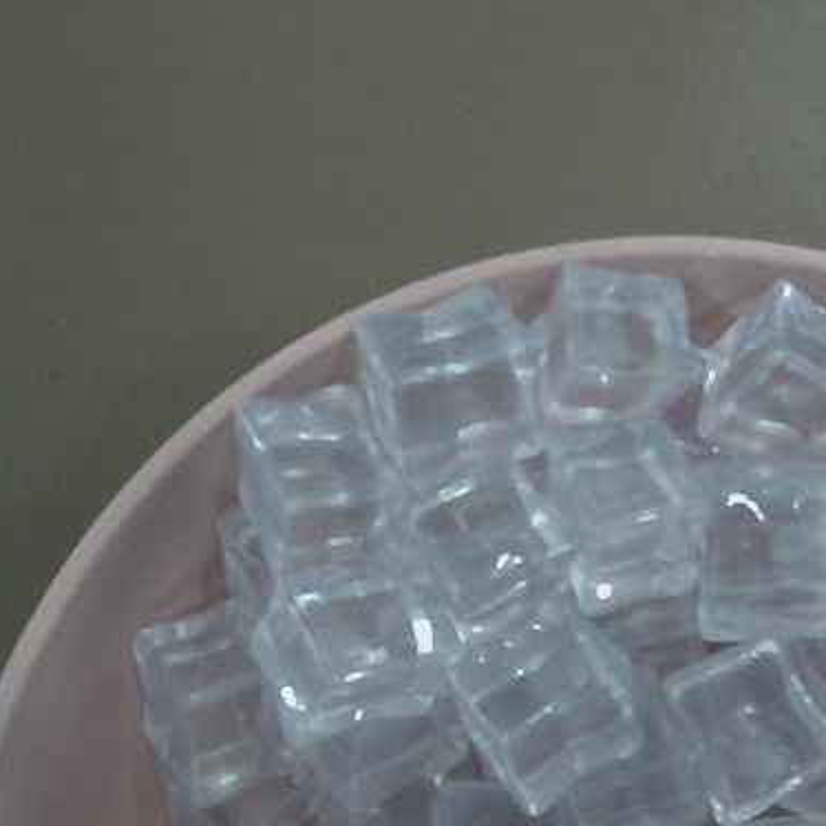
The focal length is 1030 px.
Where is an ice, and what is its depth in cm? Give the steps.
Pixel: (765, 743)
Edges: (727, 653), (786, 793)
Size in pixels = √((786 − 727)² + (793 − 653)²) = 152 px
Actual size ≈ 2.6 cm
Depth = focal length × actual size / size in pixels = 1030 × 2.6 / 152 = 17.6 cm
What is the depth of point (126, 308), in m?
0.267
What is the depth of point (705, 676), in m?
0.167
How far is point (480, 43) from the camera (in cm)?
28.9
